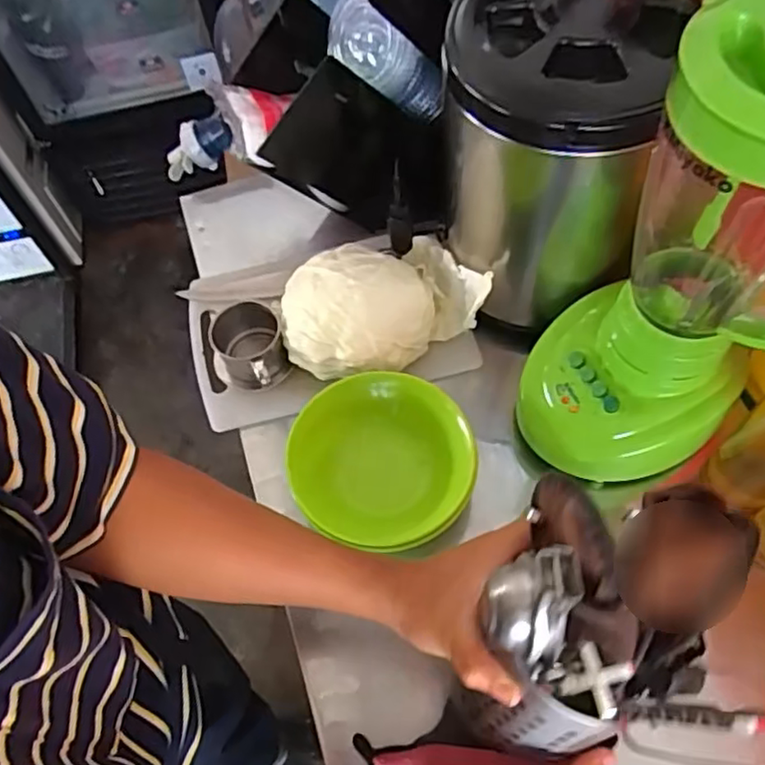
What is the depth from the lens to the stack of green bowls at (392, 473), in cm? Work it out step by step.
Edge pixels: (283, 462), (478, 462)
Physical size across the line of sight ≈ 19.3 cm
Apparent size = 478 - 283 = 195 px
Focal length ≈ 640 px
Depth = focal length × physical size / apparent size = 640 × 19.3 / 195 = 63.3 cm
